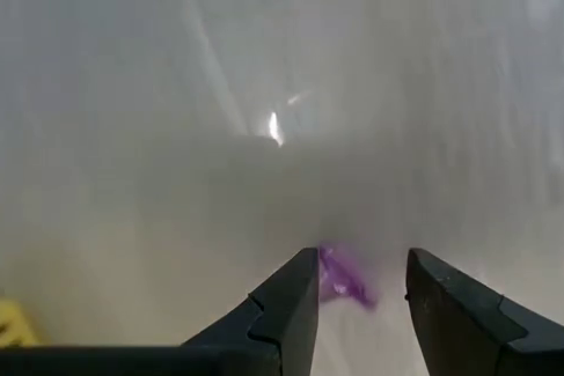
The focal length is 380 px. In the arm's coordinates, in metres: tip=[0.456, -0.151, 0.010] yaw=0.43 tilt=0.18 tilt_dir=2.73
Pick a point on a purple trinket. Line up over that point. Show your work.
Purple trinket: at (344, 278)
Where the gripper would land: (373, 261)
Error right in the image ≈ -0.009 m
Error up in the image ≈ -0.006 m
Image right, in the arm's axes = (cos(yaw), sin(yaw)) = (cos(0.43), sin(0.43)) = (0.909, 0.417)
Image up, in the arm's axes = (-sin(yaw), cos(yaw)) = (-0.417, 0.909)
Move = error right × image right + error up × image up = -0.009 × (0.909, 0.417) + (-0.006) × (-0.417, 0.909) = (-0.006, -0.009) m
Goal = tip + move = (0.456, -0.151) + (-0.006, -0.009) = (0.450, -0.160) m
Length of the move = √((-0.006)² + (-0.009)²) = 0.011 m
Lined up to begin with (within 0.02 m)? 0.011 < 0.02, so yes
